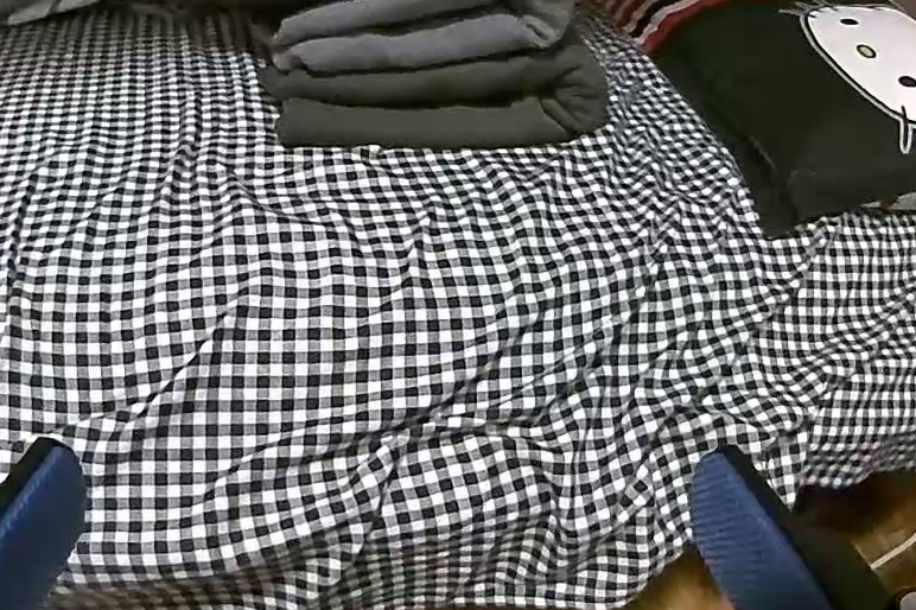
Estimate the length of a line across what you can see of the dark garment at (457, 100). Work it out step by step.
Physical size ≈ 28.2 cm
Opposite edges: (279, 120), (607, 84)
Size in the image = √((607 - 279)² + (120 - 84)²) = 330 px
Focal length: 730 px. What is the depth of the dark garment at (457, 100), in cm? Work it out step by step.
Depth = focal length × physical size / size in the image = 730 × 28.2 / 330 = 62.4 cm
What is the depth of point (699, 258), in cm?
53.9
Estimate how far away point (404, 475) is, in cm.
44.6
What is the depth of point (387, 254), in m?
0.506
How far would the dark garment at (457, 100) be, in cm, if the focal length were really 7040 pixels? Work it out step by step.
Depth = focal length × physical size / size in the image = 7040 × 28.2 / 330 = 601.6 cm
